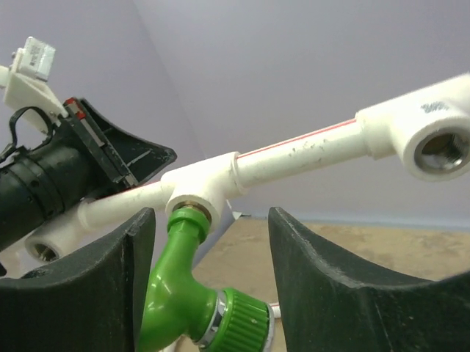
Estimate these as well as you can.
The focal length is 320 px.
Operator: Suppose the green faucet at column 225, row 319 and the white plastic pipe rail at column 426, row 125 switched positions. On which side of the white plastic pipe rail at column 426, row 125 would the green faucet at column 225, row 319 then be, left or right?
A: right
B: left
Robot: A
Operator: Of the green faucet at column 225, row 319 or the white plastic pipe rail at column 426, row 125, which one would someone be wrong to call the one on the right in this photo?
A: the white plastic pipe rail
B: the green faucet
Robot: B
